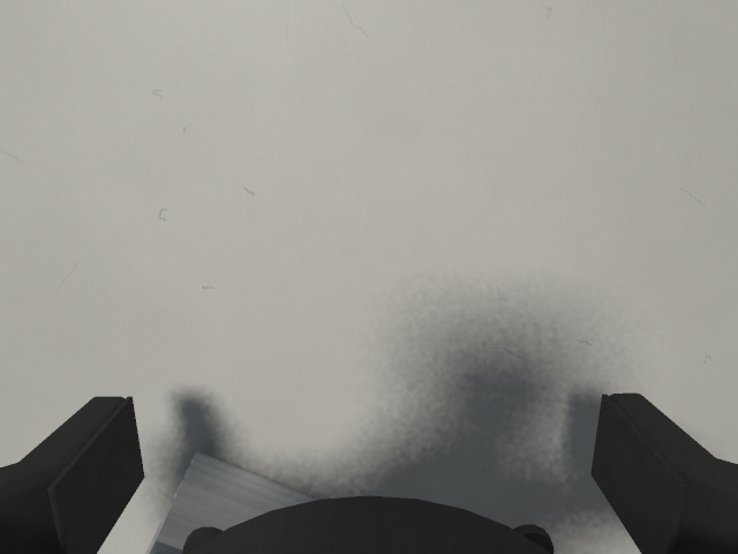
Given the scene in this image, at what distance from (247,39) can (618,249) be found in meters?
0.099

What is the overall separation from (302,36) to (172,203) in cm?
4.7

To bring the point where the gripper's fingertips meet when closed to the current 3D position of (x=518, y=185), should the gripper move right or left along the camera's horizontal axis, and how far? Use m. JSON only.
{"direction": "right", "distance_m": 0.035}

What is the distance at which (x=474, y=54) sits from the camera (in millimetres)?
111

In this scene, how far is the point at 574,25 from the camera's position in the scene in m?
0.110

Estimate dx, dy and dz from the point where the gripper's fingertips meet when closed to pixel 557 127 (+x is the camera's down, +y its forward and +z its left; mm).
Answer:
(-67, 10, -43)

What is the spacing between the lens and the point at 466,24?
4.29 inches

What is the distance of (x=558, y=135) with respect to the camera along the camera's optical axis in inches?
4.60

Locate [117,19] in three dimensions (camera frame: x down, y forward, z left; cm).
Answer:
(-5.4, 10.6, 5.2)

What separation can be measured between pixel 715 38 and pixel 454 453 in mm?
117

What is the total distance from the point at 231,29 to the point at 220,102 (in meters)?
0.015

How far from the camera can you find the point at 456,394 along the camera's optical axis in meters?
0.136

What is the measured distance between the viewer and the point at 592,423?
141mm

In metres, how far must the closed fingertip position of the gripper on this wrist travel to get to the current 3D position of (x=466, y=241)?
0.051

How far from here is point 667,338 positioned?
13.4 cm

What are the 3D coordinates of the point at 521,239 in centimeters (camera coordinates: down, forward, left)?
(-0.9, 12.4, -3.7)

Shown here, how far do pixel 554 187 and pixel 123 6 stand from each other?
4.00 inches

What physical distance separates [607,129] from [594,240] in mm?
26

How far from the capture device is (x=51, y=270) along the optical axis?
122 mm

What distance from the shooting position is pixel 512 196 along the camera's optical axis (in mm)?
121

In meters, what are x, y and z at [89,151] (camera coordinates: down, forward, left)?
(-0.028, 0.114, 0.062)
